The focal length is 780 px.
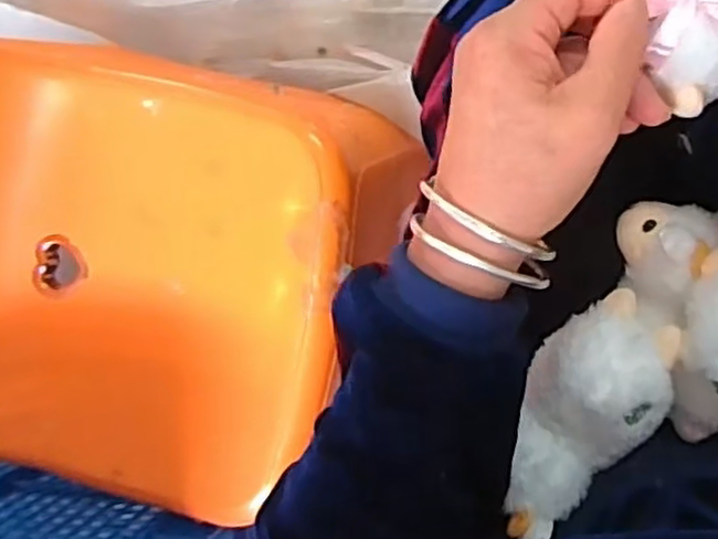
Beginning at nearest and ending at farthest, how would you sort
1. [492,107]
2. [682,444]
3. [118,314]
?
[492,107] < [682,444] < [118,314]

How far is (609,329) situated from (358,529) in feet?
0.47

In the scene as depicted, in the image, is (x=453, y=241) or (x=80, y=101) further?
(x=80, y=101)

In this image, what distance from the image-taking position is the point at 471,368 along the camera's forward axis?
33.3cm

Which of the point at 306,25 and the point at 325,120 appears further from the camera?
the point at 306,25

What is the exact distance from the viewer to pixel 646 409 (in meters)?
0.35

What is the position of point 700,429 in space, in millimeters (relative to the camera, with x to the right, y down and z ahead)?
(178, 82, 387)

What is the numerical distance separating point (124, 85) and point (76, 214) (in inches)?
4.41

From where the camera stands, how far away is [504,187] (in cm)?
29.2

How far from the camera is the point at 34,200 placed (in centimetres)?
62.8

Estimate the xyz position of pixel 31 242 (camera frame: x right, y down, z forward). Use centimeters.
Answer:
(-24.8, -2.3, 63.7)

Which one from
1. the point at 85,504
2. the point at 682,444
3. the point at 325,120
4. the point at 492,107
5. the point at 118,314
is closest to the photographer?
the point at 492,107

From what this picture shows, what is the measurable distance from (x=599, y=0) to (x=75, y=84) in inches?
16.50

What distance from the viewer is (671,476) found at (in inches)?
14.78

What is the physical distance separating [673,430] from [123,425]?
1.377ft

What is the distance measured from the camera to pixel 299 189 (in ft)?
1.84

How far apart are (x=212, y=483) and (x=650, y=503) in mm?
345

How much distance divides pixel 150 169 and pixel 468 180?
37.0 cm

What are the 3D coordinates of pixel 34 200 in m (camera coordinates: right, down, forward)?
(-0.243, -0.055, 0.628)

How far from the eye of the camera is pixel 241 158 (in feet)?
1.92

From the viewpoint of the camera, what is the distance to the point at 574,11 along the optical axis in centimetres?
30.1

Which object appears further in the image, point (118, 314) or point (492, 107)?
point (118, 314)

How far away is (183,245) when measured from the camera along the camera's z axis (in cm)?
62.4
